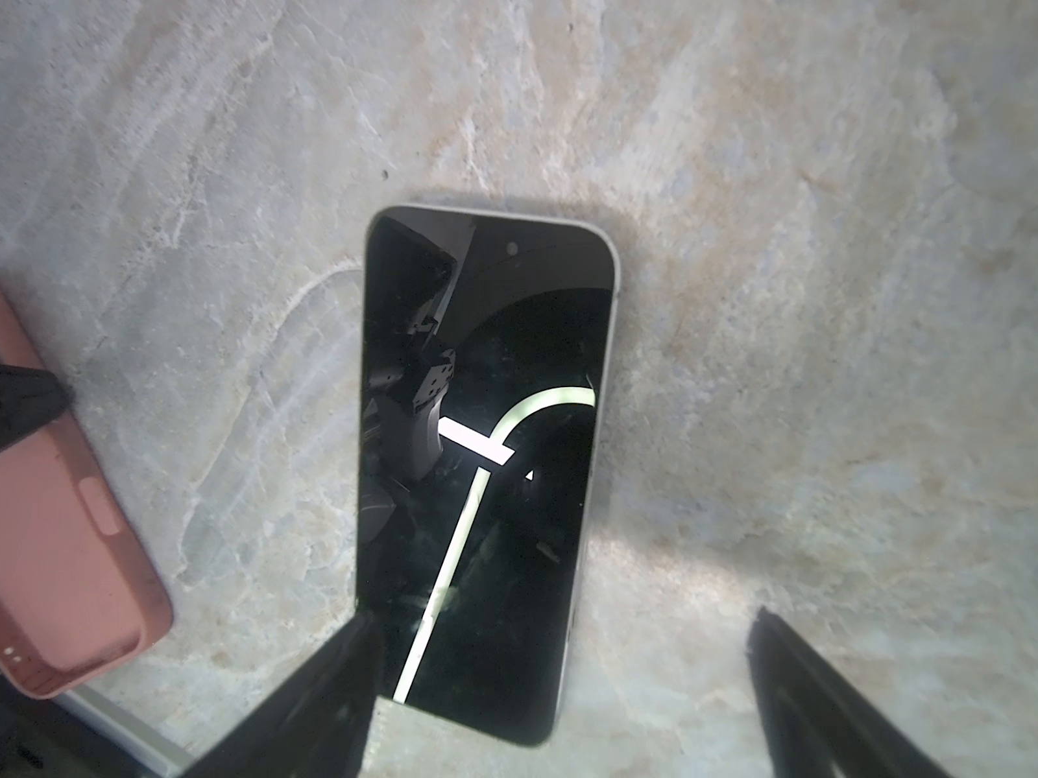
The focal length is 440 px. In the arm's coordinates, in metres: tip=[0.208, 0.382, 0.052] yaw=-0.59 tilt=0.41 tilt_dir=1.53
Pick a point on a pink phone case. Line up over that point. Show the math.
Pink phone case: at (72, 603)
Spot straight below the gripper: (583, 569)
Error right in the picture ≈ -0.208 m
Error up in the picture ≈ -0.040 m
Picture right, in the arm's axes = (cos(yaw), sin(yaw)) = (cos(-0.59), sin(-0.59)) = (0.831, -0.556)
Picture up, in the arm's axes = (-sin(yaw), cos(yaw)) = (0.556, 0.831)
Move = error right × picture right + error up × picture up = -0.208 × (0.831, -0.556) + (-0.040) × (0.556, 0.831) = (-0.195, 0.082) m
New position = tip + move = (0.208, 0.382) + (-0.195, 0.082) = (0.013, 0.464) m
Length of the move = √((-0.195)² + 0.082²) = 0.212 m
Lined up to begin with (within 0.02 m)? 0.212 ≥ 0.02, so no
